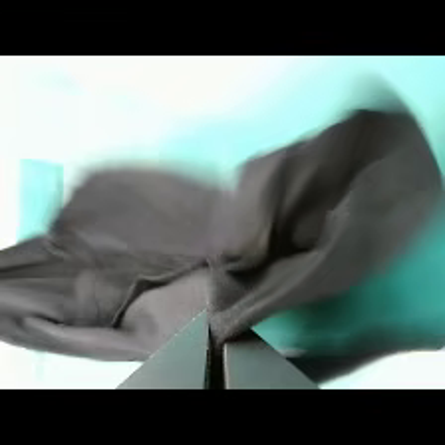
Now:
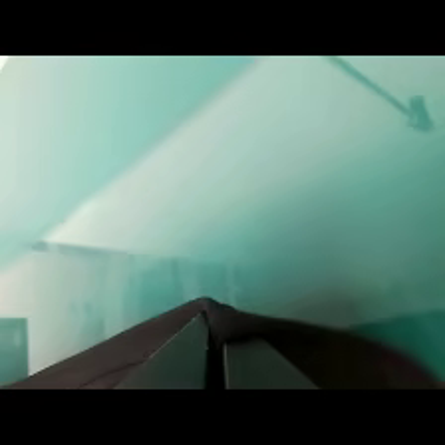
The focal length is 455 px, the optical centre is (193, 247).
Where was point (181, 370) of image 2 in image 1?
on the gripper
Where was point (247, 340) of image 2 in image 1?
on the gripper
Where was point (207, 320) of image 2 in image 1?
on the gripper
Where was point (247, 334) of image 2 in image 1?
on the gripper
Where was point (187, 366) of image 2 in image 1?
on the gripper
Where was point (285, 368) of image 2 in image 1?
on the gripper
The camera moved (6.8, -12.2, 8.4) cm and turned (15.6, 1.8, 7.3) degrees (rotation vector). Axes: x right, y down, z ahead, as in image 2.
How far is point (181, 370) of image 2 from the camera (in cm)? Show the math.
In image 1: it moves with the camera, so can't triangulate
Depth ≈ 11.6 cm
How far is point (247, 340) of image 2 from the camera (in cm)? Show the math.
In image 1: it moves with the camera, so can't triangulate
Depth ≈ 13.5 cm
